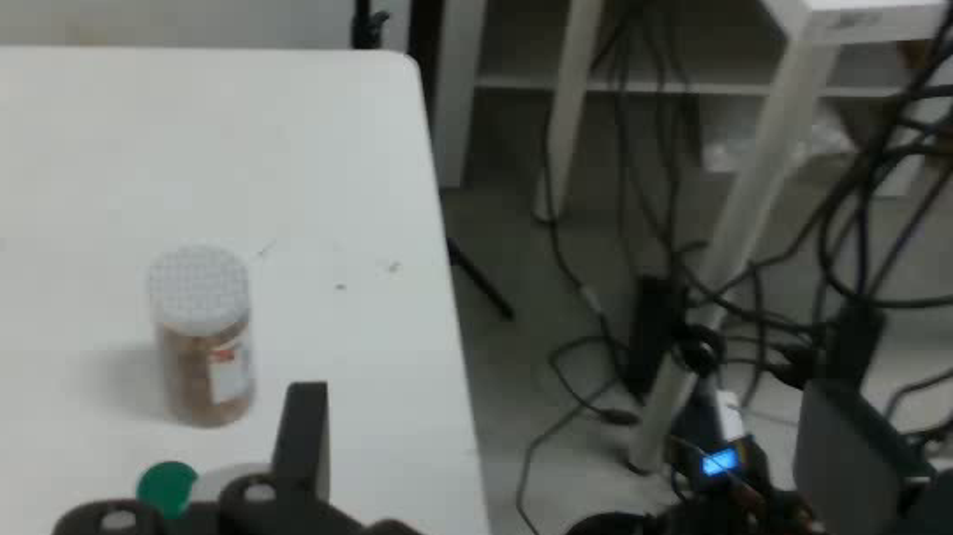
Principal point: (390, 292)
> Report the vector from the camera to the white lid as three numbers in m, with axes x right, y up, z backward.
(-0.121, 0.005, -0.660)
